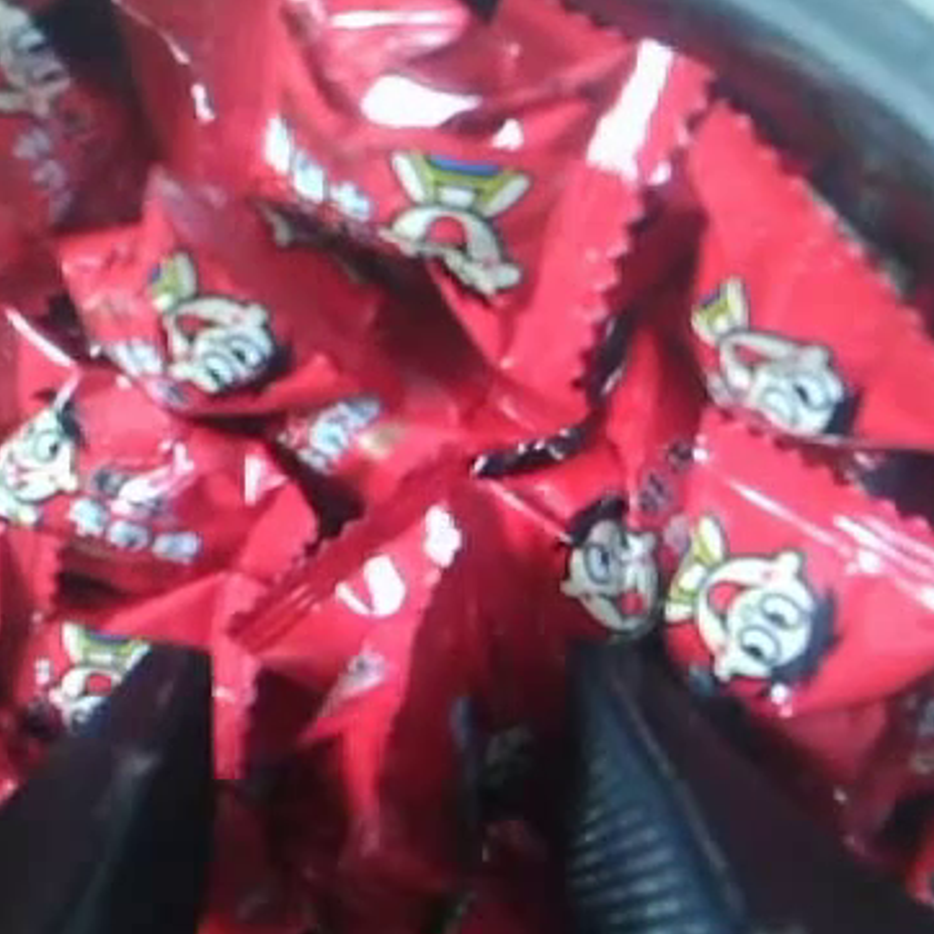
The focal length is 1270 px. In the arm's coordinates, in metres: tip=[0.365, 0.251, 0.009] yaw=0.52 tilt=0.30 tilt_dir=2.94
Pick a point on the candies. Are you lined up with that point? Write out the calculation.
Candies: pixel (352, 347)
Going straight down, the gripper lands at: (389, 732)
Error right in the image: about -0.006 m
Error up in the image: about 0.037 m
Image right, in the arm's axes = (cos(yaw), sin(yaw)) = (cos(0.52), sin(0.52)) = (0.868, 0.497)
Image up, in the arm's axes = (-sin(yaw), cos(yaw)) = (-0.497, 0.868)
Move = error right * image right + error up * image up = -0.006 * (0.868, 0.497) + 0.037 * (-0.497, 0.868) = (-0.024, 0.029) m
New position = tip + move = (0.365, 0.251) + (-0.024, 0.029) = (0.341, 0.280) m
Distance to move = sqrt((-0.024)^2 + 0.029^2) = 0.038 m
Lined up (within 0.02 m)? 0.038 >= 0.02, so no
